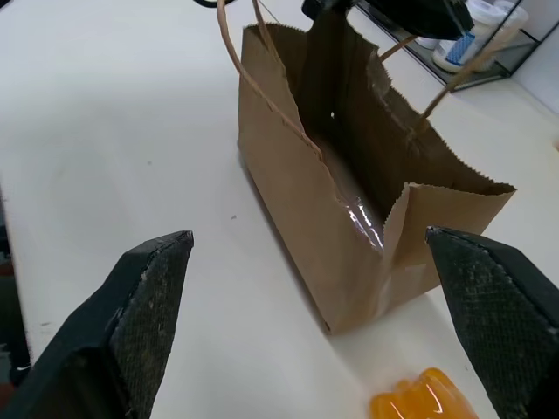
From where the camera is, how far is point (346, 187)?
1.095 feet

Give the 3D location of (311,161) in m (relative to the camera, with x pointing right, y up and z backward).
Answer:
(0.020, 0.027, -0.191)

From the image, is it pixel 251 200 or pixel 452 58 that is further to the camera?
pixel 452 58

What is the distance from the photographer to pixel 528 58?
0.600 metres

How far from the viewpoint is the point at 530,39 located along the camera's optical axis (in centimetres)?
58.3

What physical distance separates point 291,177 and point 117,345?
0.560 feet

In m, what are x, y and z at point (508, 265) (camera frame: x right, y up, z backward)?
(0.048, -0.011, -0.070)

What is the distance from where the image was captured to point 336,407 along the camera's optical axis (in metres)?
0.231

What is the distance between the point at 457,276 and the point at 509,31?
2.026 feet

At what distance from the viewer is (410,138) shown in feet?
0.773

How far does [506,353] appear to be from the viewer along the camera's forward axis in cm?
6.7

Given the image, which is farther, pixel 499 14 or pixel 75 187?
pixel 499 14

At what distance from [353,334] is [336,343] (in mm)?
16

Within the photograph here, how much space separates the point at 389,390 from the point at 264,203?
0.179 metres

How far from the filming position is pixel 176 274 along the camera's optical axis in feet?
0.290

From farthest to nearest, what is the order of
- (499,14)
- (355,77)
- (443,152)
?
(499,14), (355,77), (443,152)

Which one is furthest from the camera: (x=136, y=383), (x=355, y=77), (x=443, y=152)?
(x=355, y=77)

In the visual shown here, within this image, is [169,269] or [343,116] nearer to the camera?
[169,269]

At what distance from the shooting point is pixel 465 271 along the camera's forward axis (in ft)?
0.271

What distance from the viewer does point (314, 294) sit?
26.0cm

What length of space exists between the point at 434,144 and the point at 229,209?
0.563 feet

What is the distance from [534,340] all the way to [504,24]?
632 millimetres

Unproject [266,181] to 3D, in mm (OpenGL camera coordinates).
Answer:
(-7, 24, -287)
